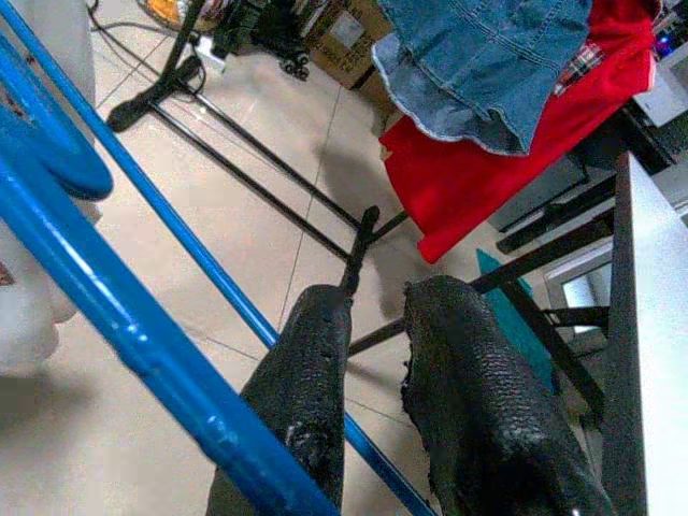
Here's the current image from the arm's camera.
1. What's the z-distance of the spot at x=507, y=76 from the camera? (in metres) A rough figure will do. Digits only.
0.72
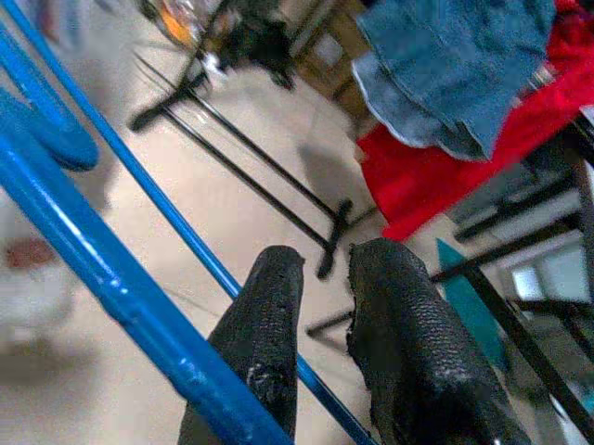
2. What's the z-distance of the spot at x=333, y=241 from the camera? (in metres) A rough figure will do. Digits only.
1.12
